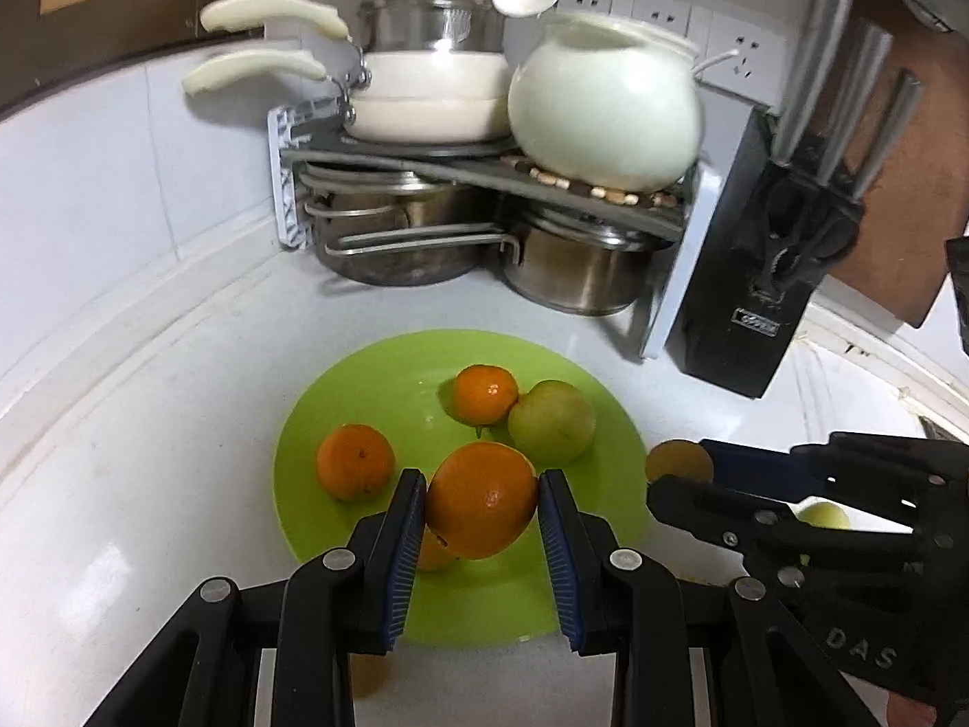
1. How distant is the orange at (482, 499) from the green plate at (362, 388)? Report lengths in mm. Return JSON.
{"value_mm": 186}
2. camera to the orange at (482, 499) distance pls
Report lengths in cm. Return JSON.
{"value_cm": 10.8}
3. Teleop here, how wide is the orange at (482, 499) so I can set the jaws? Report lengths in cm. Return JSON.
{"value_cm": 3.3}
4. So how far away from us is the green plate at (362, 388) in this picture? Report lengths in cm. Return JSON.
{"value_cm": 27.4}
